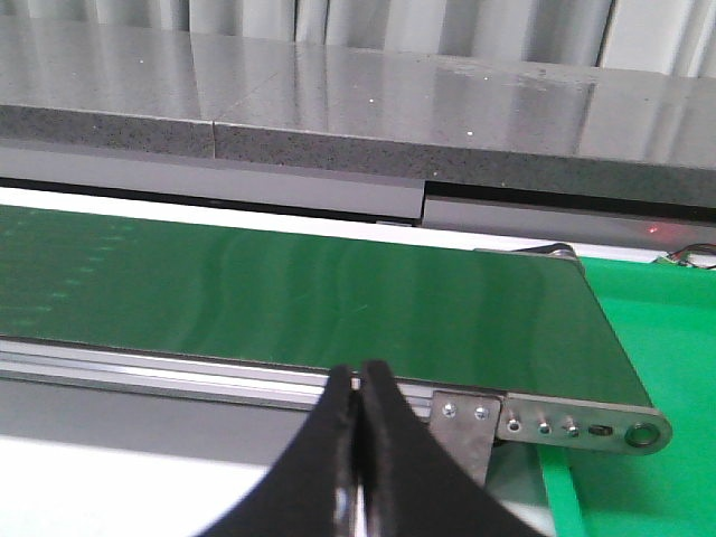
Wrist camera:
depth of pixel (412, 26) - 107.8 centimetres
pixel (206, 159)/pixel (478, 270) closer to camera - Pixel (478, 270)
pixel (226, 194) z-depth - 60.5 centimetres
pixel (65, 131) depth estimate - 57.6 centimetres
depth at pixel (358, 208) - 60.4 centimetres
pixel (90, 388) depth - 35.7 centimetres
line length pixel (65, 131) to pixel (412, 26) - 72.3 centimetres
